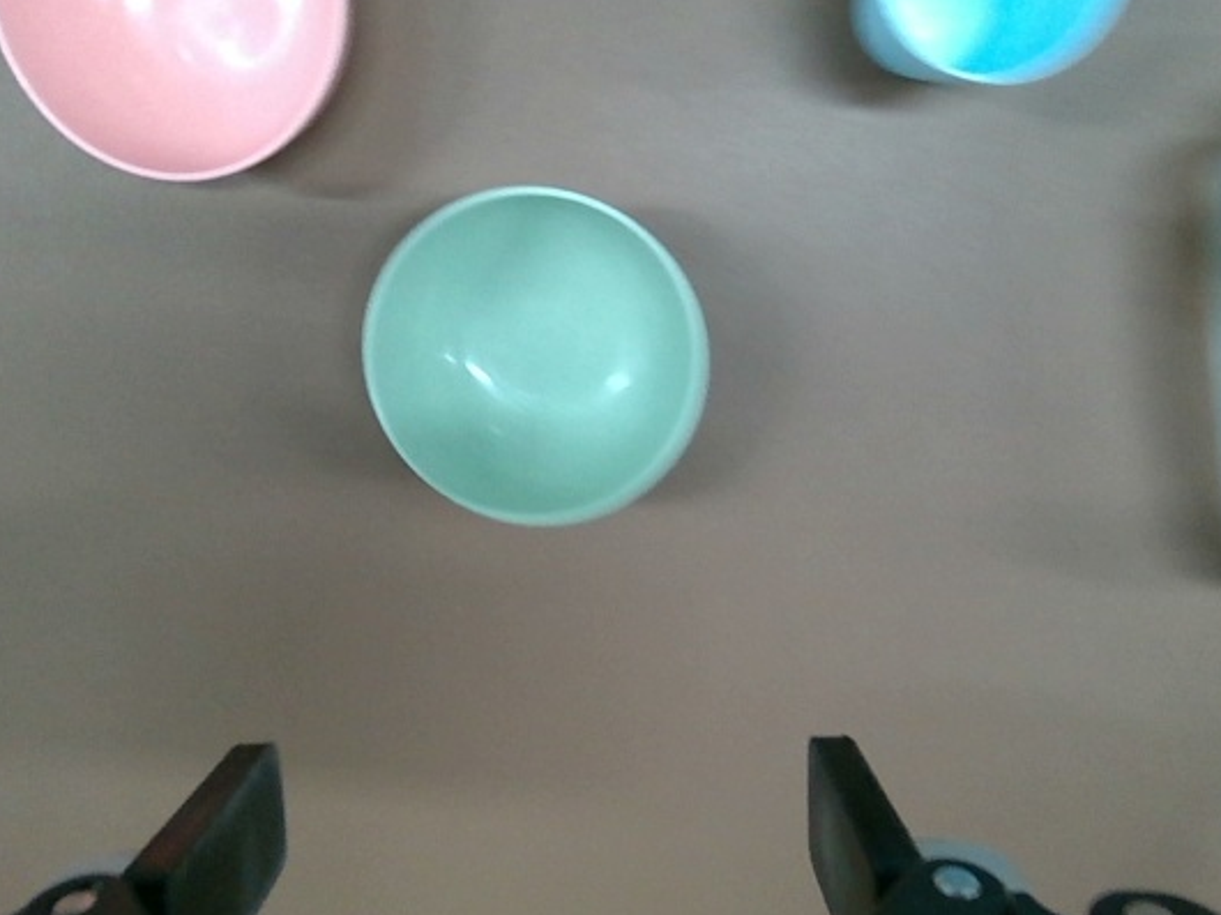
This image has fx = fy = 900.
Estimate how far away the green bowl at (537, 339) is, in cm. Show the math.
Physical size ≈ 14.1 cm
Edge pixels: (412, 232), (658, 478)
Size in pixels = √((658 - 412)² + (478 - 232)²) = 348 px
Distance from the camera = focal length · physical size / size in pixels = 900 · 14.1 / 348 = 36.5 cm
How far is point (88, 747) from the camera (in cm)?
47.1
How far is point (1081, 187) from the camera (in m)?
0.38
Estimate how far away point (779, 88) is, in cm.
37.5
